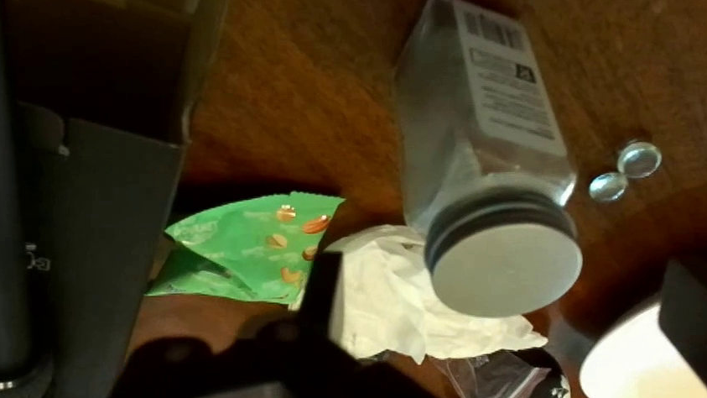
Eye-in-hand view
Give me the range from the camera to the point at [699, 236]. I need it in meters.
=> 0.339 m.
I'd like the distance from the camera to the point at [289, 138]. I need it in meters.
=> 0.277 m.
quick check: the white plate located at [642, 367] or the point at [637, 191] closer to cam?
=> The point at [637, 191].
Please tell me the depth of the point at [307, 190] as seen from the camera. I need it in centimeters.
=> 30.2 cm.
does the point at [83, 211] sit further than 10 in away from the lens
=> No.
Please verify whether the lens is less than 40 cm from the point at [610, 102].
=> Yes.
